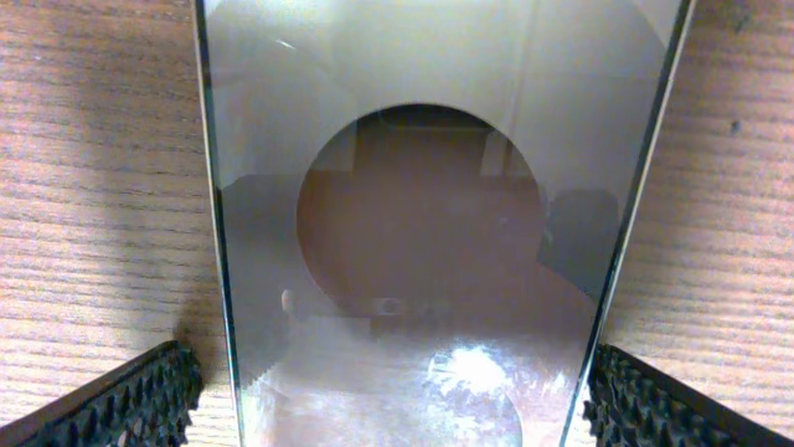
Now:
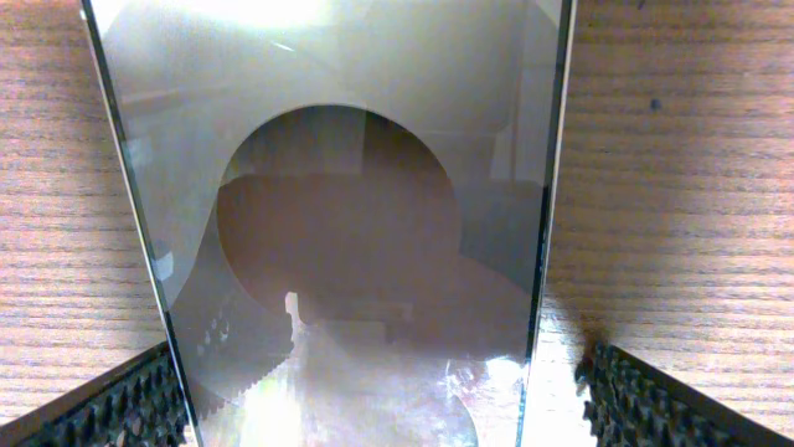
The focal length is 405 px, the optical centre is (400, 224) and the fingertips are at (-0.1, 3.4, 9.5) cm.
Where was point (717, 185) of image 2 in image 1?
[779, 208]
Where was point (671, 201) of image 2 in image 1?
[734, 221]
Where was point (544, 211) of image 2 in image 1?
[624, 226]
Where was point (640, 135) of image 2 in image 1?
[715, 155]
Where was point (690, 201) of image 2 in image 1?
[752, 222]
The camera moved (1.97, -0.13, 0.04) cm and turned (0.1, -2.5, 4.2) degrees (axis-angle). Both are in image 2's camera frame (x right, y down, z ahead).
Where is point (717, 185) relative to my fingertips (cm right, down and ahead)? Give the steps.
Same point in image 1: (779, 208)
Lens distortion: small
With the camera's turn undone = (779, 208) rotated by (-0.1, 2.5, -4.2) degrees = (811, 178)
Parallax in x = 811 - 717 = 94 px
Pixels from centre = 811 - 400 = 411 px
Depth = (focal length · move right - pixels from centre · move ahead) / parallax = (405 · 1.97 - 411 · 0.04) / 94 = (797.85 - 16.44) / 94 = 781.41 / 94 = 8.3 cm
Right of the camera = (x - centre x) · depth / focal length = (717 - 400) · 8.3 / 405 = 6.5 cm
Down from the camera = (y - centre y) · depth / focal length = (185 - 224) · 8.3 / 405 = -0.8 cm
From the fingertips = (right, down, depth) - fingertips = (6.5, -0.8, 8.3) - (-0.1, 3.4, 9.5) = (6.6, -4.2, -1.2) cm
Would the fingertips close on that exact spot? no
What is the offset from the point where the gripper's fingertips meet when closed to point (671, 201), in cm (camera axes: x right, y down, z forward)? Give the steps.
Same point in image 1: (734, 221)
Lens distortion: small
With the camera's turn undone = (734, 221) rotated by (-0.1, 2.5, -4.2) degrees = (764, 196)
Parallax in x = 764 - 671 = 93 px
Pixels from centre = 764 - 400 = 364 px
Depth = (focal length · move right - pixels from centre · move ahead) / parallax = (405 · 1.97 - 364 · 0.04) / 93 = (797.85 - 14.56) / 93 = 783.29 / 93 = 8.4 cm
Right of the camera = (x - centre x) · depth / focal length = (671 - 400) · 8.4 / 405 = 5.6 cm
Down from the camera = (y - centre y) · depth / focal length = (201 - 224) · 8.4 / 405 = -0.5 cm
From the fingertips = (right, down, depth) - fingertips = (5.6, -0.5, 8.4) - (-0.1, 3.4, 9.5) = (5.7, -3.9, -1.1) cm
Would the fingertips close on that exact spot? no
